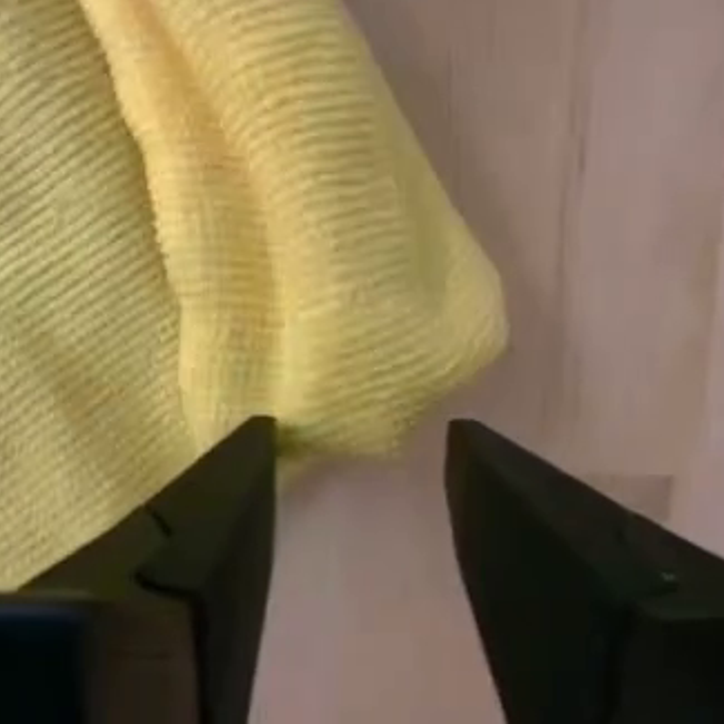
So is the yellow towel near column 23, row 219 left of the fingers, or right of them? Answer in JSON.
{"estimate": "left"}
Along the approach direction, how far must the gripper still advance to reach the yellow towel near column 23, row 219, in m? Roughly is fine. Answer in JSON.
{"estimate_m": 0.02}
